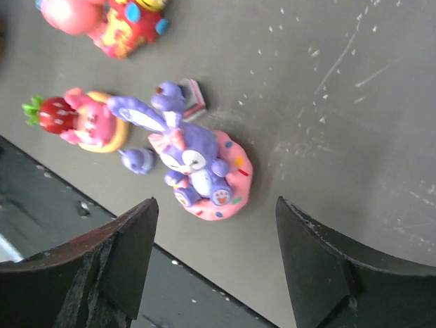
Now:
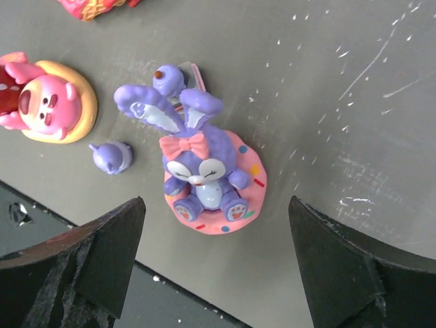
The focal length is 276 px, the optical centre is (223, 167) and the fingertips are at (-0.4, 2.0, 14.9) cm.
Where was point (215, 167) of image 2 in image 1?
[195, 157]
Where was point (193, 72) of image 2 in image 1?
[190, 85]
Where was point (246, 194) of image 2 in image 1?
[231, 182]
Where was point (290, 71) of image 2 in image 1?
[270, 74]
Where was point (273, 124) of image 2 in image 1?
[259, 122]
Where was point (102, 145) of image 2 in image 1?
[128, 150]
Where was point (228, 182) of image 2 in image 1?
[212, 171]
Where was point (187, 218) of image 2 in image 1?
[185, 204]
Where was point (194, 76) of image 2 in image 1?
[190, 88]
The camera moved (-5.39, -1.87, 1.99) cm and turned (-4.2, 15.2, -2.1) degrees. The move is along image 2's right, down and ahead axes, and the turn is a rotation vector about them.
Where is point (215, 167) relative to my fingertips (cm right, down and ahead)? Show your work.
Match in image 1: (195, 157)
Lens distortion: small
Corrected for the turn = (195, 157) rotated by (4.2, -15.2, 2.1) degrees = (117, 133)
Disparity in x = 117 - 215 = -98 px
Pixels from centre = 117 - 223 = -106 px
Depth = (focal length * move right - pixels from centre * move ahead) / disparity = (276 * (-5.39) - (-106) * 1.99) / (-98) = (-1487.64 - (-210.94)) / (-98) = -1276.7 / (-98) = 13.0 cm
Right of the camera = (x - centre x) * depth / focal length = (215 - 223) * 13.0 / 276 = -0.4 cm
Down from the camera = (y - centre y) * depth / focal length = (167 - 167) * 13.0 / 276 = 0.0 cm
Offset = (right, down, depth) - fingertips = (-0.4, 0.0, 13.0) - (-0.4, 2.0, 14.9) = (0.0, -2.0, -1.9) cm
Is that point where the fingertips would close? no
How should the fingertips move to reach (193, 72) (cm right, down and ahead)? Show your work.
Match in image 1: (190, 85)
Lens distortion: small
Corrected for the turn = (190, 85) rotated by (4.2, -15.2, 2.1) degrees = (113, 53)
Disparity in x = 113 - 193 = -80 px
Pixels from centre = 113 - 223 = -110 px
Depth = (focal length * move right - pixels from centre * move ahead) / disparity = (276 * (-5.39) - (-110) * 1.99) / (-80) = (-1487.64 - (-218.9)) / (-80) = -1268.74 / (-80) = 15.9 cm
Right of the camera = (x - centre x) * depth / focal length = (193 - 223) * 15.9 / 276 = -1.7 cm
Down from the camera = (y - centre y) * depth / focal length = (72 - 167) * 15.9 / 276 = -5.5 cm
Offset = (right, down, depth) - fingertips = (-1.7, -5.5, 15.9) - (-0.4, 2.0, 14.9) = (-1.3, -7.5, 1.0) cm
Is that point where the fingertips would close? no
